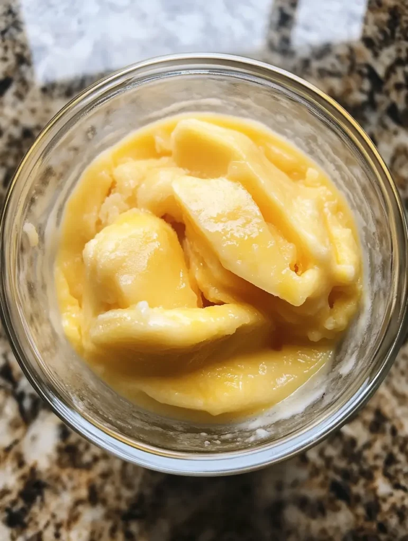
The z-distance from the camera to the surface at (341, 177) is 225 millimetres.
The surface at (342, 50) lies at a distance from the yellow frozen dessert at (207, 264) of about 94 millimetres.
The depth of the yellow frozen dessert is 203 millimetres.
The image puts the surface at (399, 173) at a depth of 253 millimetres.
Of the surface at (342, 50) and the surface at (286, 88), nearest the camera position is the surface at (286, 88).
